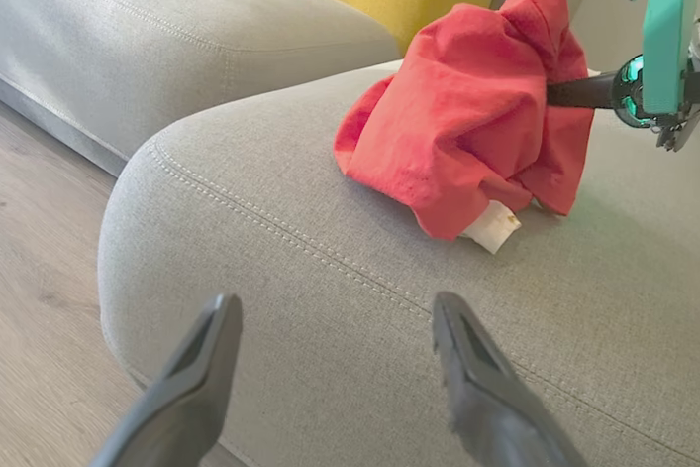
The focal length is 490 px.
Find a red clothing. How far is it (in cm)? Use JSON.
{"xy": [455, 142], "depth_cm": 29.1}
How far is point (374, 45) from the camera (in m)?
0.920
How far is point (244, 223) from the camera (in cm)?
34.4
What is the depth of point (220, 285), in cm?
35.1
